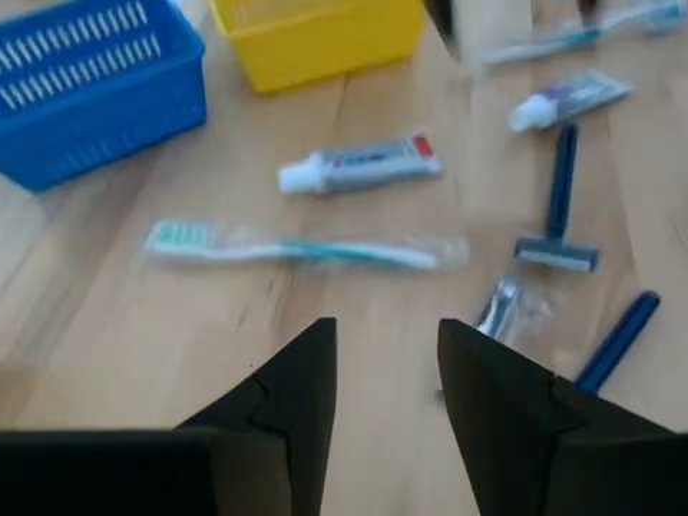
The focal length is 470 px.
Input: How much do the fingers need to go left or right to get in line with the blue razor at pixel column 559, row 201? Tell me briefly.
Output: Around 11.3 centimeters right.
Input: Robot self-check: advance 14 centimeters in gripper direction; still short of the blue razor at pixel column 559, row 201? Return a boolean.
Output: true
